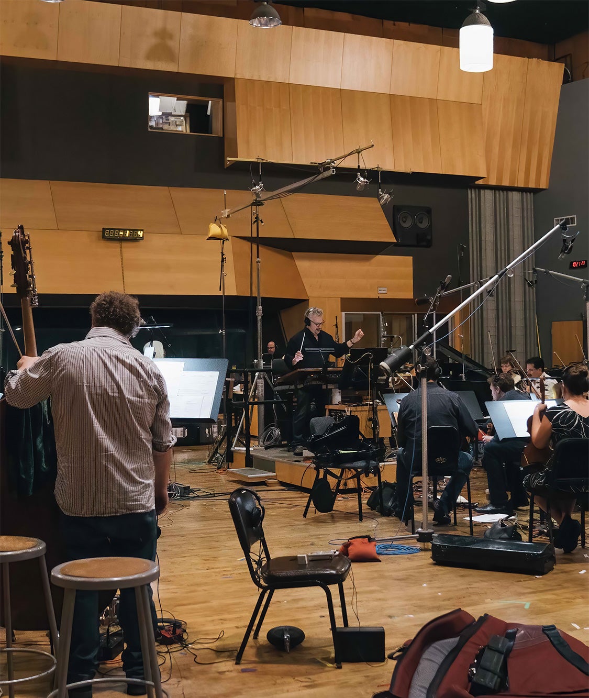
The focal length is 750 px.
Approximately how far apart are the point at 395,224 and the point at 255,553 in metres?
9.19

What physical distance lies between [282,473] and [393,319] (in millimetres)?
6101

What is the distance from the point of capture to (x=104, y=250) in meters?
11.2

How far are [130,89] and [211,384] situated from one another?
316 inches

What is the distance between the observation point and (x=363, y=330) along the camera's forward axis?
13.0 m

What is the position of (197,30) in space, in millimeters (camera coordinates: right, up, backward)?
(-1486, 4891, -11531)

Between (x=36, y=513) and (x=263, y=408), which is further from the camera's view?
(x=263, y=408)

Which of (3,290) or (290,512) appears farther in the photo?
(3,290)

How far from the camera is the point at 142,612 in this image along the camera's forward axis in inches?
92.5

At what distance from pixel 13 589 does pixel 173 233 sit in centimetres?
893

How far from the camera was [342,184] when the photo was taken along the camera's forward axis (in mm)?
12992

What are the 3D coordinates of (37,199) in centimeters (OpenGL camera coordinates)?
(-379, 221, -1110)

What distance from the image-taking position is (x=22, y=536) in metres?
2.99

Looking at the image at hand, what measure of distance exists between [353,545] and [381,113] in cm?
947

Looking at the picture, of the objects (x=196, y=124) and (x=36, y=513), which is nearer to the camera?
(x=36, y=513)

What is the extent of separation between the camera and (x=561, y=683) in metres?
2.44

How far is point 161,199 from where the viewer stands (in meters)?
11.8

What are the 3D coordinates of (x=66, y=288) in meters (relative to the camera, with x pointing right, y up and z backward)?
(-3.27, 0.87, -10.80)

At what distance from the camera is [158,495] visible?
3.04 metres

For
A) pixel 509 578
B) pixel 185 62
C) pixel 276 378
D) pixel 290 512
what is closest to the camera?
pixel 509 578

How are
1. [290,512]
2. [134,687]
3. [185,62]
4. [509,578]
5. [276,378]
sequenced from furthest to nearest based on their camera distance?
[185,62]
[276,378]
[290,512]
[509,578]
[134,687]

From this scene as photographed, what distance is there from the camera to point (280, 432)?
9852mm

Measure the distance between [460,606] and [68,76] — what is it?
1028 cm
